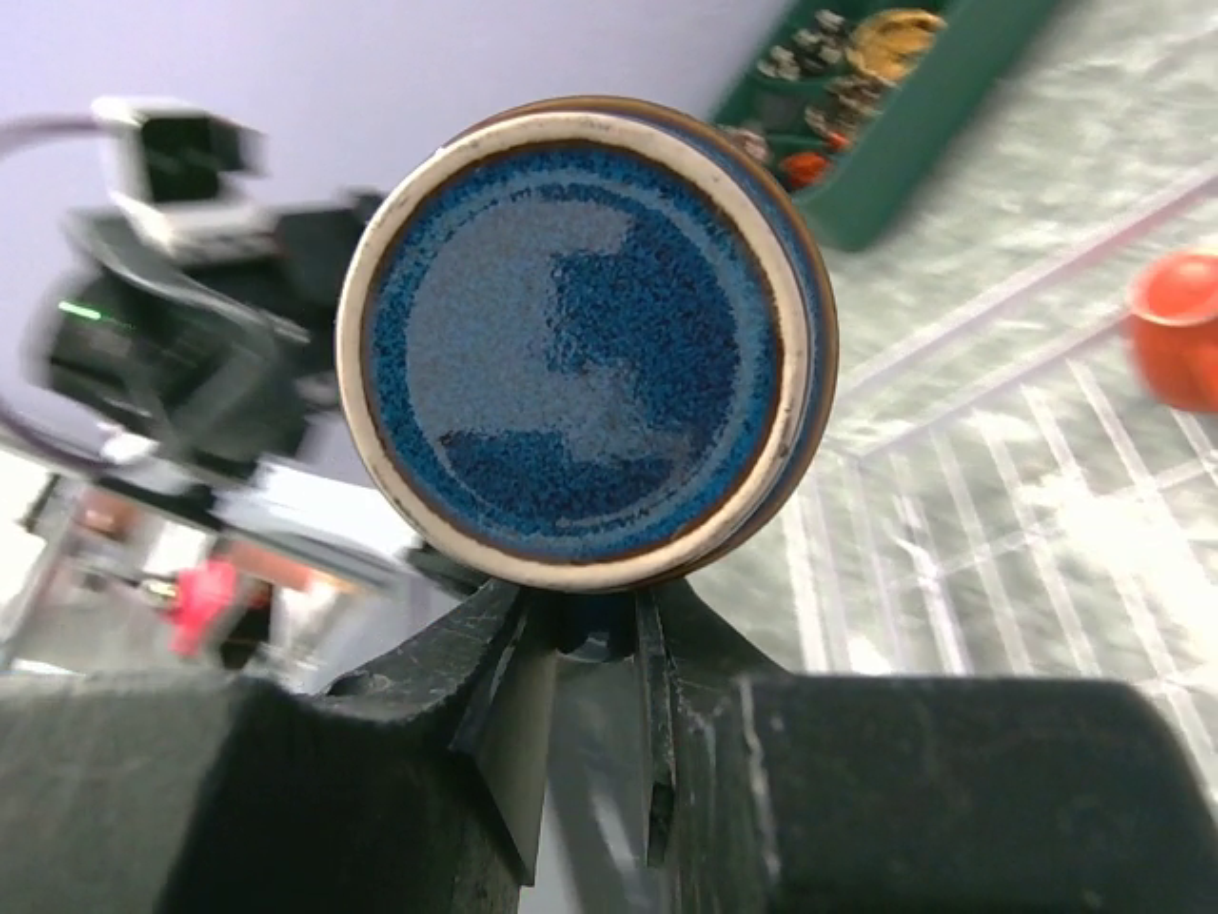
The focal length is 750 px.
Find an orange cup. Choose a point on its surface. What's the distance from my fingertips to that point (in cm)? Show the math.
Where the fingertips would meet: at (597, 546), depth: about 14.9 cm
Orange cup: at (1173, 296), depth: about 31.1 cm
Ahead = object depth - fingertip depth = 31.1 - 14.9 = 16.2 cm
Right of the fingertips: about 23.7 cm
Down from the fingertips: about -8.5 cm
Distance = sqrt(ahead^2 + right^2 + down^2) = sqrt(16.2^2 + 23.7^2 + (-8.5)^2) = 29.9 cm
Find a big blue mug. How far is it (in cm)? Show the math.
Position in the image: (590, 322)
Opposite edges: (343, 403), (828, 286)
Span in pixels = sqrt((828 - 343)^2 + (403 - 286)^2) = 499 px
Real span: about 6.1 cm
Distance from the camera = focal length * real span / span in pixels = 750 * 6.1 / 499 = 9.2 cm
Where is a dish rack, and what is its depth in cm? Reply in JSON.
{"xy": [1024, 528], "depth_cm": 41.6}
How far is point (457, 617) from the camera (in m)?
0.096
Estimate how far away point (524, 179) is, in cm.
8.7
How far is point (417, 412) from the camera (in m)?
0.094
